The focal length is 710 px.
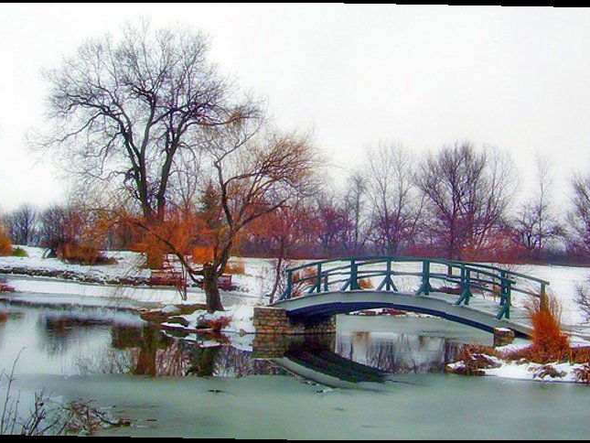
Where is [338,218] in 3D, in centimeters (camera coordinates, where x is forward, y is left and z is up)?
(2344, -144, 11)

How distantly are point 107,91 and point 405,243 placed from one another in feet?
35.4

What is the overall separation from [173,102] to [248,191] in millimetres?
5062

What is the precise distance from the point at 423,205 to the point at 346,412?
54.2 ft

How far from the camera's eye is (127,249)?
64.9ft

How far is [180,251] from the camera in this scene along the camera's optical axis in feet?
62.0

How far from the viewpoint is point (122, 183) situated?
67.1ft

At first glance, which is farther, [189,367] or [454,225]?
[454,225]

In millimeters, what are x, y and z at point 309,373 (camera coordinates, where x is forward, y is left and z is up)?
(11849, -243, -2526)

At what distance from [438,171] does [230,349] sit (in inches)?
494

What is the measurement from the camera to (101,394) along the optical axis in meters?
9.45

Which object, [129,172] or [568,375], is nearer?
[568,375]

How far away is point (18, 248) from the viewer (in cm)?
2891

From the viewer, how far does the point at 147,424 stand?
7.72m

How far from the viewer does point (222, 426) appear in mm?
7666

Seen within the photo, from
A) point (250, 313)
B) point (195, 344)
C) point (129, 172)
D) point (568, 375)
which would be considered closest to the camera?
point (568, 375)

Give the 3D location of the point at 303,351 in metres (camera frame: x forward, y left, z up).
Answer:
(14.84, -0.17, -2.71)

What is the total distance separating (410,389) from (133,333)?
8.26 meters

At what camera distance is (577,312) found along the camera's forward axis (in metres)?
17.7

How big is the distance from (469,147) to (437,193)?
2.06 m

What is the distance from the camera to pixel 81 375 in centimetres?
1094

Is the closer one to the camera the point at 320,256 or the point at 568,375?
the point at 568,375

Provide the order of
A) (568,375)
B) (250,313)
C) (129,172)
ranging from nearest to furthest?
(568,375), (250,313), (129,172)
